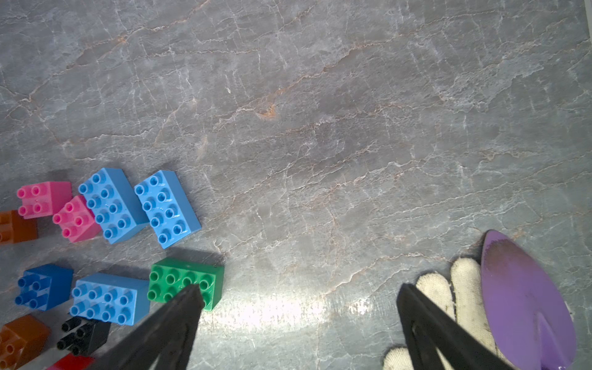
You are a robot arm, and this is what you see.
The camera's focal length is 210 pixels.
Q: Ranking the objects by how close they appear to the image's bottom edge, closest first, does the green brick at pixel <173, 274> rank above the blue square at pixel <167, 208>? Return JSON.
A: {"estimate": "yes"}
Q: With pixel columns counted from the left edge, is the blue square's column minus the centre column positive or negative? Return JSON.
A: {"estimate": "negative"}
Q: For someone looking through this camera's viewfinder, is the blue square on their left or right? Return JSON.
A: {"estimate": "left"}
